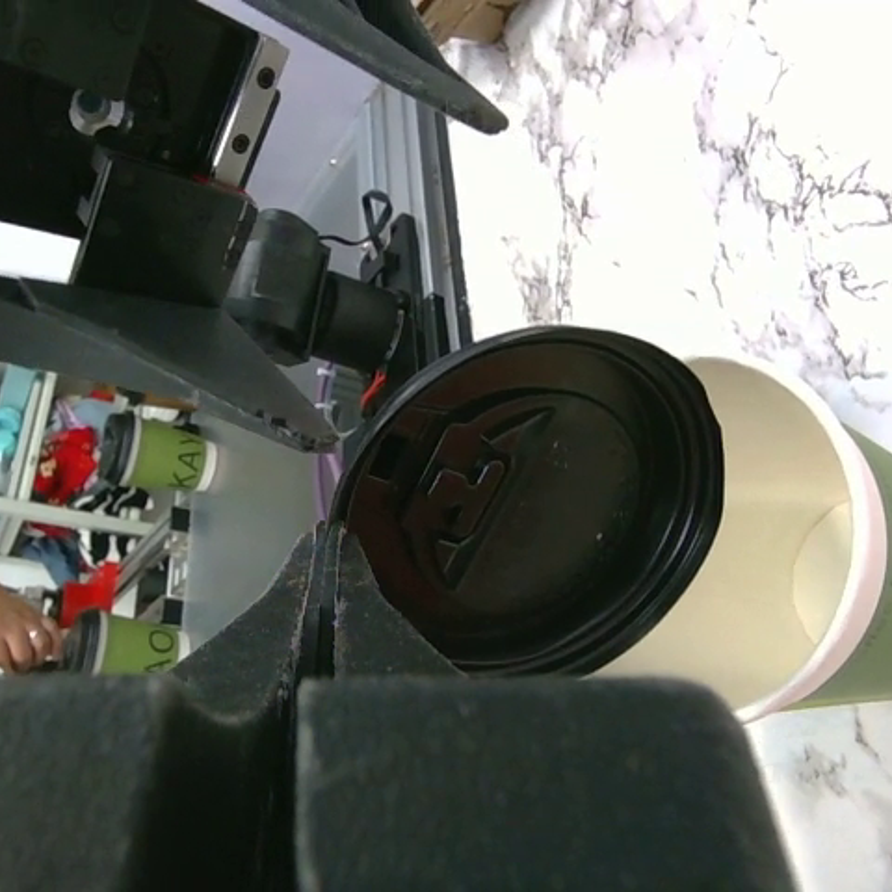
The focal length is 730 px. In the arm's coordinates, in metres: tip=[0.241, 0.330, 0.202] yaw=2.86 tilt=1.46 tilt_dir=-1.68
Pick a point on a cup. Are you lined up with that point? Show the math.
Cup: at (816, 604)
Where the gripper would land if it went straight down: (486, 578)
Gap right in the picture: about 0.006 m
Gap up in the picture: about 0.012 m, ignoring height (the point only appears below the landing spot because of the viewpoint)
Picture right, in the arm's axes = (cos(yaw), sin(yaw)) = (cos(2.86), sin(2.86)) = (-0.961, 0.278)
Picture up, in the arm's axes = (-sin(yaw), cos(yaw)) = (-0.278, -0.961)
Move = gap right * picture right + gap up * picture up = 0.006 * (-0.961, 0.278) + 0.012 * (-0.278, -0.961) = (-0.009, -0.010) m
Goal = tip + move = (0.241, 0.330) + (-0.009, -0.010) = (0.232, 0.320) m
Length of the move = sqrt((-0.009)^2 + (-0.010)^2) = 0.013 m
Lined up (within 0.02 m)? 0.013 < 0.02, so yes
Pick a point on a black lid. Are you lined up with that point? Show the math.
Black lid: at (532, 497)
Where the gripper would land if it went straight down: (486, 578)
Gap right in the picture: about 0.014 m
Gap up in the picture: about 0.017 m
Picture right, in the arm's axes = (cos(yaw), sin(yaw)) = (cos(2.86), sin(2.86)) = (-0.961, 0.278)
Picture up, in the arm's axes = (-sin(yaw), cos(yaw)) = (-0.278, -0.961)
Move = gap right * picture right + gap up * picture up = 0.014 * (-0.961, 0.278) + 0.017 * (-0.278, -0.961) = (-0.018, -0.012) m
Goal = tip + move = (0.241, 0.330) + (-0.018, -0.012) = (0.223, 0.318) m
Length of the move = sqrt((-0.018)^2 + (-0.012)^2) = 0.022 m
Lined up (within 0.02 m)? 0.022 >= 0.02, so no
